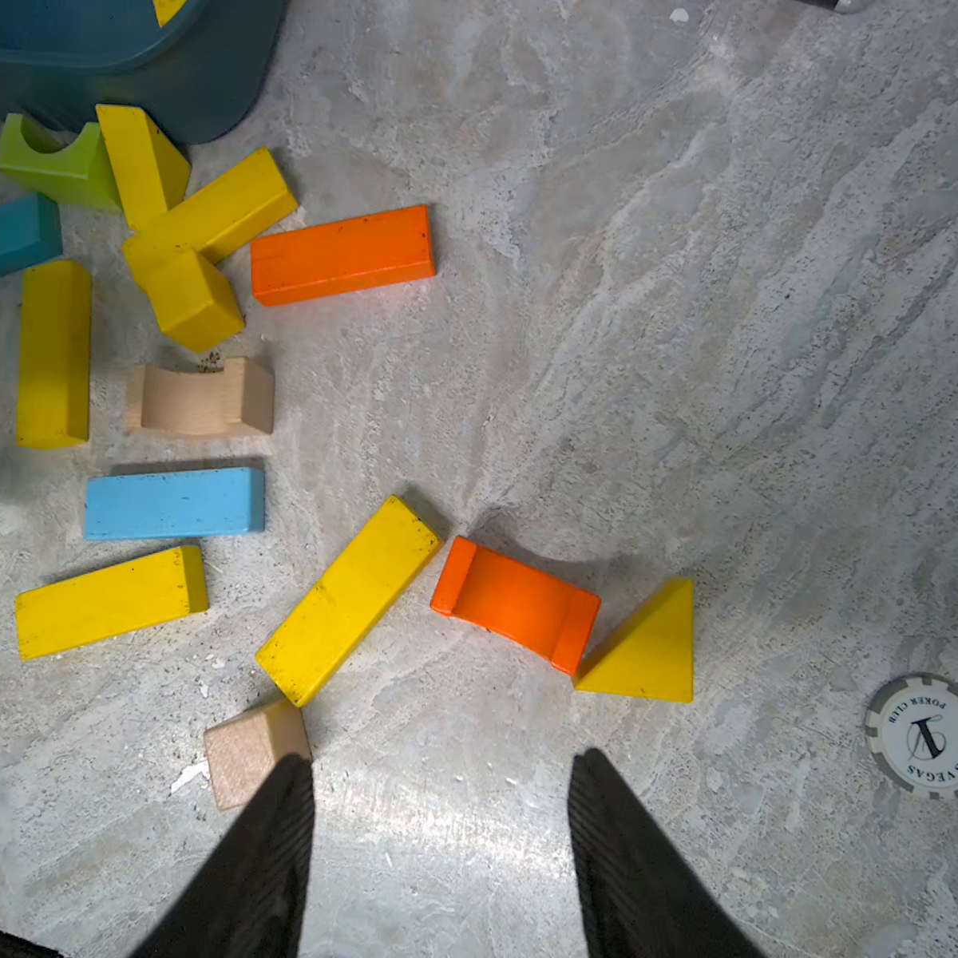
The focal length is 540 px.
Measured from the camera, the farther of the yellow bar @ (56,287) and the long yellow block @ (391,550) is the yellow bar.
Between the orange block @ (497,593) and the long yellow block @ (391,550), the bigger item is the long yellow block.
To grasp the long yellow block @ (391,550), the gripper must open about 3.1 cm.
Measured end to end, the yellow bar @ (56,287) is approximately 9.4 cm.
